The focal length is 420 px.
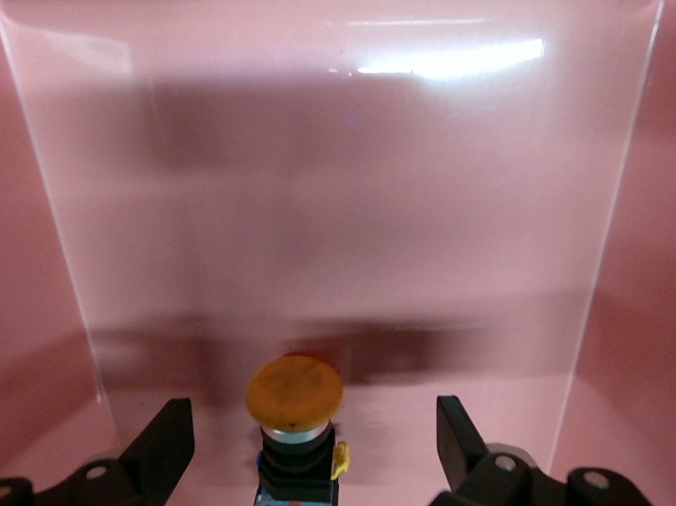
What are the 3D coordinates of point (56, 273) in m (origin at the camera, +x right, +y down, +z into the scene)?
(-0.118, 0.009, 0.175)

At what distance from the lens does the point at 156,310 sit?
180 mm

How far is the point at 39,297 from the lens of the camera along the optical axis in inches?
6.66

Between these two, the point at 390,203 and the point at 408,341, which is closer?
the point at 390,203

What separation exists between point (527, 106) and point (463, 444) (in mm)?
111

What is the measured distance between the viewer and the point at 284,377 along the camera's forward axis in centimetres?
17.2

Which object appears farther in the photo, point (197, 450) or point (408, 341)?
point (197, 450)

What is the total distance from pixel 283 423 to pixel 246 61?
131 millimetres

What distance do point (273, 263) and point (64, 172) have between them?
3.41 inches

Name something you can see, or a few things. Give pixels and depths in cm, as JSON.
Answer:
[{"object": "button", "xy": [296, 407], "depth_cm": 16.1}]

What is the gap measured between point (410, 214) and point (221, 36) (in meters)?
0.090

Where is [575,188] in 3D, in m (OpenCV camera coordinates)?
(0.086, -0.024, 0.149)

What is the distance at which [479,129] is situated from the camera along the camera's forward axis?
14.4cm

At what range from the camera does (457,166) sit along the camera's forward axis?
149 millimetres

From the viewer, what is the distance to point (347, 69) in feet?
0.458

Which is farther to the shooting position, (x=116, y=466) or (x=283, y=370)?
(x=283, y=370)

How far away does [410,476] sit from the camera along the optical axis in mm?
209

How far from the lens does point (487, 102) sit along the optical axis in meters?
0.141
